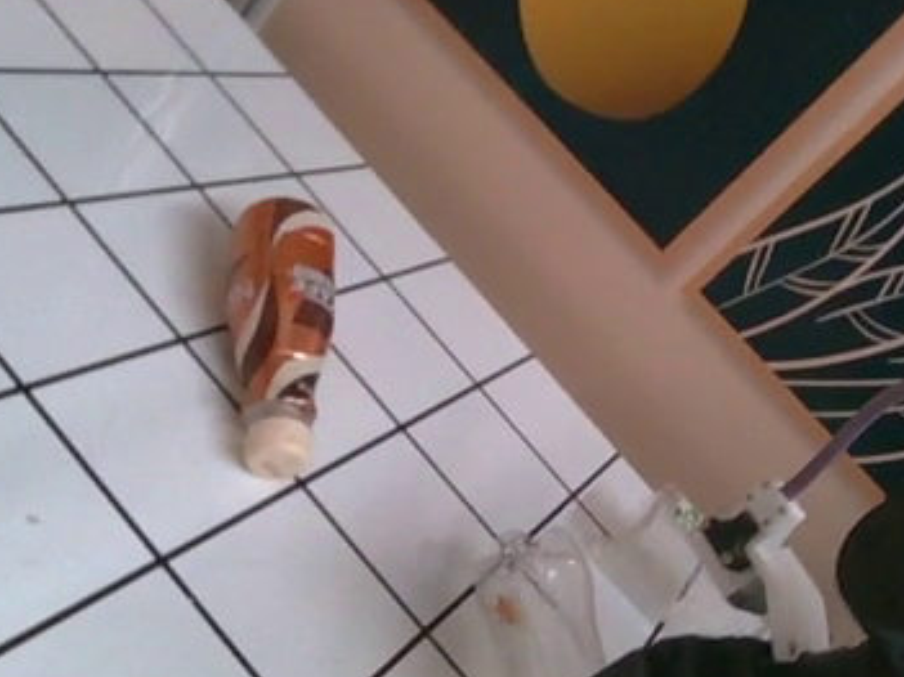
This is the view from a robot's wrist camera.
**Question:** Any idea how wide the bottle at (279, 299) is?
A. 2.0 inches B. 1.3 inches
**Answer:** A. 2.0 inches

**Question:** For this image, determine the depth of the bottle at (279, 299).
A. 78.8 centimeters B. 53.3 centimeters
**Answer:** B. 53.3 centimeters

